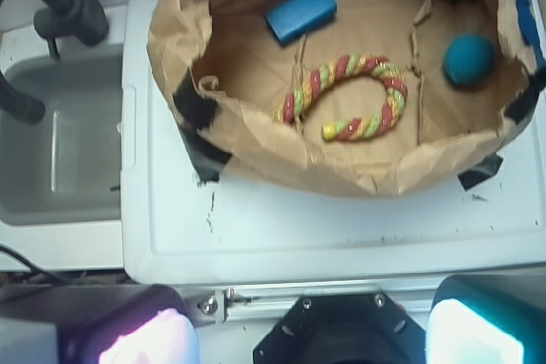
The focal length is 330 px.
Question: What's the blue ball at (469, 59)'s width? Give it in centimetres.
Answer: 4 centimetres or so.

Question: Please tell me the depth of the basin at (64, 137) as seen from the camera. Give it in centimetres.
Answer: Estimated at 36 centimetres.

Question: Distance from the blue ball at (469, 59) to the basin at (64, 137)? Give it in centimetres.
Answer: ~43 centimetres

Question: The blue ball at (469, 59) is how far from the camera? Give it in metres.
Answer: That's 0.26 metres.

